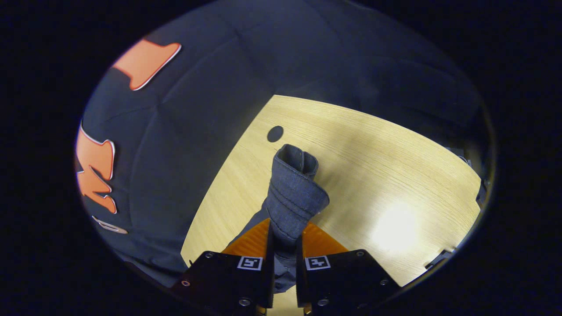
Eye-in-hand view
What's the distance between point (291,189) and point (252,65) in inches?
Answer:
17.4 inches
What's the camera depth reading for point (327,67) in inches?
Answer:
17.2 inches
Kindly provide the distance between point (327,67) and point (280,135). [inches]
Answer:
16.7 inches
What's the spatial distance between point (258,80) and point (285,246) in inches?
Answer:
19.6 inches
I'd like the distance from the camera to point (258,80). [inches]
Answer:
15.4 inches
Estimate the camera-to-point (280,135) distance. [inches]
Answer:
14.5 inches
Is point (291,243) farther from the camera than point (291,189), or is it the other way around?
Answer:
Point (291,189)
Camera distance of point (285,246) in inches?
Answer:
4.2 inches
